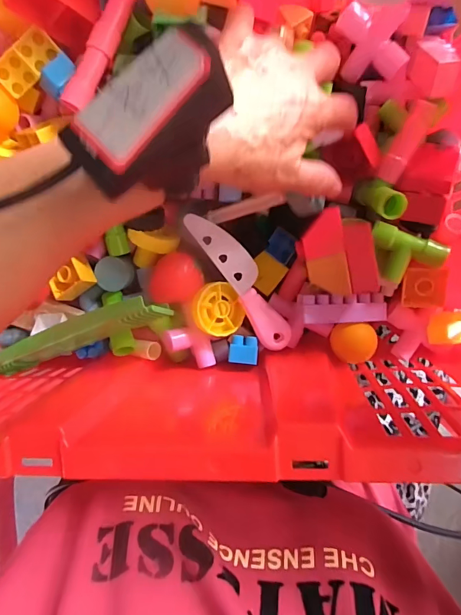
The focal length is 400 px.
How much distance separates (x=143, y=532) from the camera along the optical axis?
9.21 inches

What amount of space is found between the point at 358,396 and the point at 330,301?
0.082 m

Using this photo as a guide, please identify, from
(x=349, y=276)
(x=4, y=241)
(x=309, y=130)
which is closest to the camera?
(x=4, y=241)

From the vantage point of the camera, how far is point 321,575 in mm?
226

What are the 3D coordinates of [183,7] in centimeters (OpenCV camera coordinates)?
(-3.3, -21.0, 28.6)

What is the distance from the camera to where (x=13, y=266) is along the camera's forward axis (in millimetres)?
200

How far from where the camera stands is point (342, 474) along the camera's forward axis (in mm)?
206

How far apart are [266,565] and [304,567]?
0.076 ft

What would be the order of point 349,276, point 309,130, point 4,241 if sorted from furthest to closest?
point 349,276 > point 309,130 > point 4,241

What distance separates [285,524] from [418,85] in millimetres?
331

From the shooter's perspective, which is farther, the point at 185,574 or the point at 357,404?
the point at 357,404

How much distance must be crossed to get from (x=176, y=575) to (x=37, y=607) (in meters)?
0.069

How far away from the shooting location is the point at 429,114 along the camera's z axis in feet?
0.928

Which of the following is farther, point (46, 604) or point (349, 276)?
point (349, 276)

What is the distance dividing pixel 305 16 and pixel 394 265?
7.84 inches

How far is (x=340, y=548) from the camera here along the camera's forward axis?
0.238m

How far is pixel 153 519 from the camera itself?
24.2 cm

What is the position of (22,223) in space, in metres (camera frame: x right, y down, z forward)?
(-0.099, -0.040, 0.191)

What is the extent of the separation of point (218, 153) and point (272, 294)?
0.161m

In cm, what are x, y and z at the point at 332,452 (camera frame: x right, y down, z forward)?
(5.2, 7.5, 20.7)

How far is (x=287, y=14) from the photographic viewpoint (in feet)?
1.009

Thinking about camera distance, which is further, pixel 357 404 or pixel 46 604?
pixel 357 404

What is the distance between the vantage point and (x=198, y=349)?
13.38 inches
